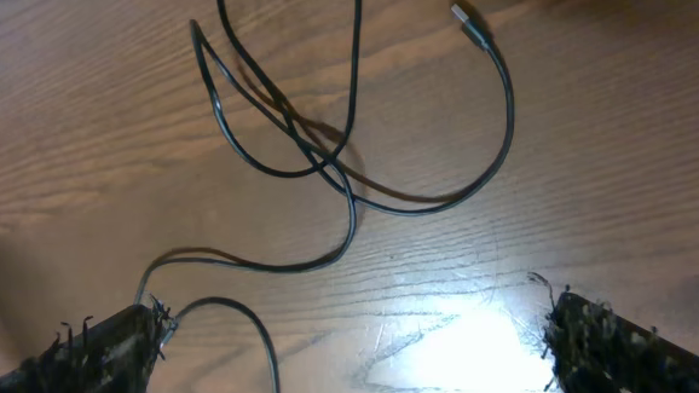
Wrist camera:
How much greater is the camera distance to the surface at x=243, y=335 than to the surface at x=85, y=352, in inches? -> 11.3
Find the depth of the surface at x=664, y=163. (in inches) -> 9.2
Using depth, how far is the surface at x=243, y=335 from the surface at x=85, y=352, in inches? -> 12.2
